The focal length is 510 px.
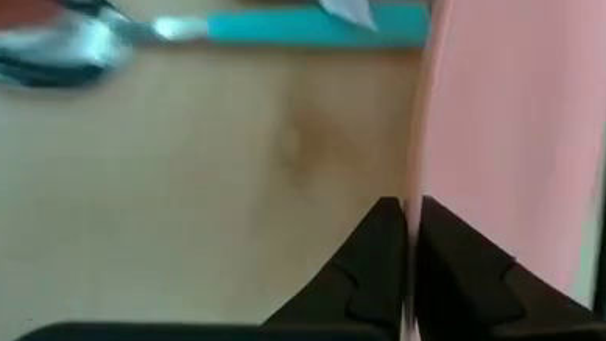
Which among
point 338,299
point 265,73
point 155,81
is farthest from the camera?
point 265,73

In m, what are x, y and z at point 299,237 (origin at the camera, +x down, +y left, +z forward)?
(0.029, 0.001, 0.222)

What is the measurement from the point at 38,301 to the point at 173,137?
2.79 inches

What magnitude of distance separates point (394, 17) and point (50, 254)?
17.4 centimetres

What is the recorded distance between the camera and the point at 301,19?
8.25 inches

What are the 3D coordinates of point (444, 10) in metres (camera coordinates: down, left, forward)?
(-0.034, -0.030, 0.102)

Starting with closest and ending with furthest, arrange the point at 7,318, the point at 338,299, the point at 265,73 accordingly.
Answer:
the point at 338,299
the point at 7,318
the point at 265,73

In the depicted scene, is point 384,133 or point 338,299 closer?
point 338,299

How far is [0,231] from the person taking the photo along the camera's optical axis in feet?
0.561

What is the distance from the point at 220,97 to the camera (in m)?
0.205

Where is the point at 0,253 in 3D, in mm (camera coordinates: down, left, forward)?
(26, 97, 171)

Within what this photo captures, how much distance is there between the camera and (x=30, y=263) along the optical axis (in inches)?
6.90

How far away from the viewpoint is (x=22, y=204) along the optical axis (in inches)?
6.85

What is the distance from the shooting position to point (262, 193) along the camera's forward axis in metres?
0.214

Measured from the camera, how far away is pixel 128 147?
7.45 inches

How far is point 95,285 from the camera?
0.185 metres

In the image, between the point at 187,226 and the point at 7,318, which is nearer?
the point at 7,318

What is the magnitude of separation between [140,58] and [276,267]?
0.327ft

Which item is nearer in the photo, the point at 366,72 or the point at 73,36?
the point at 73,36

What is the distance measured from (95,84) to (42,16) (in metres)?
0.028

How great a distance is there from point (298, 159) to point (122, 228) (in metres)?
0.076

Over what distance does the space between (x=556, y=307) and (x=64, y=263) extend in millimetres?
164

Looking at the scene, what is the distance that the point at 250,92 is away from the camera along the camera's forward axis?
21.2 centimetres
